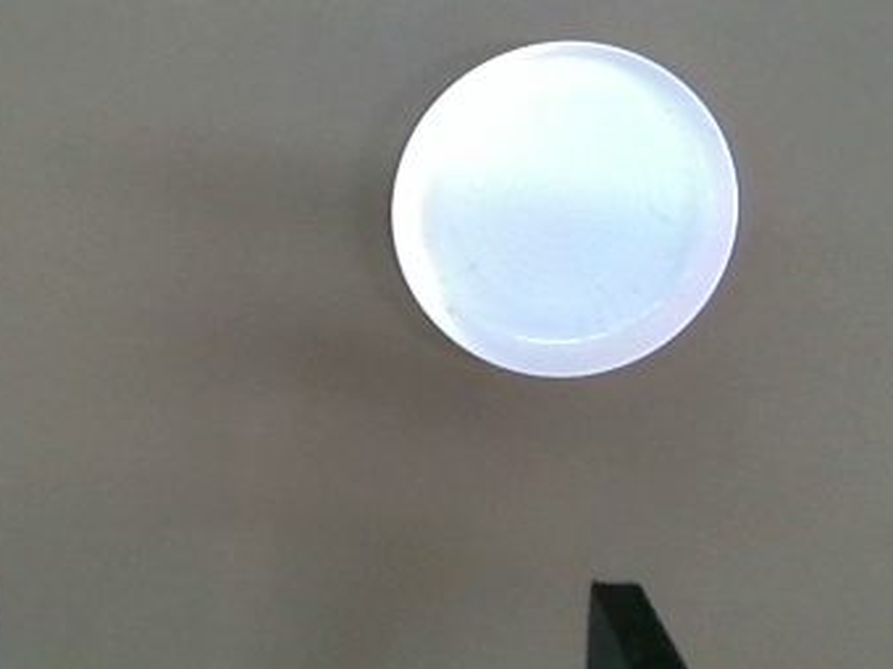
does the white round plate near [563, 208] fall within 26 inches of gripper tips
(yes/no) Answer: yes
